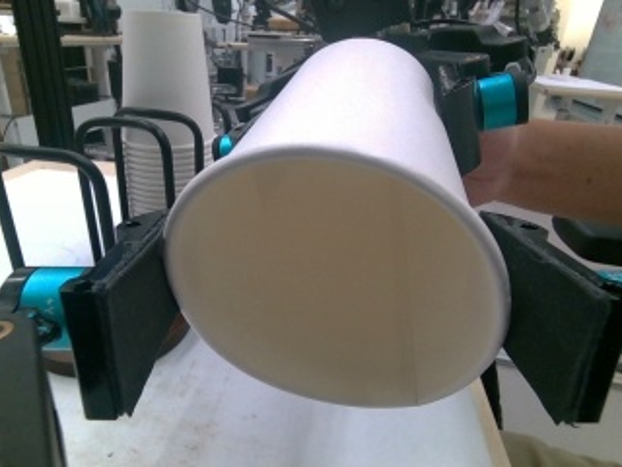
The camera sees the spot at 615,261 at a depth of 36.1 centimetres.
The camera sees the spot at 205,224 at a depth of 8.1 centimetres.
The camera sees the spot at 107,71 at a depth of 257.2 centimetres.
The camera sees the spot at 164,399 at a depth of 22.6 centimetres.
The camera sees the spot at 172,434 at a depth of 20.7 centimetres.
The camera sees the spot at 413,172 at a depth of 6.9 centimetres.
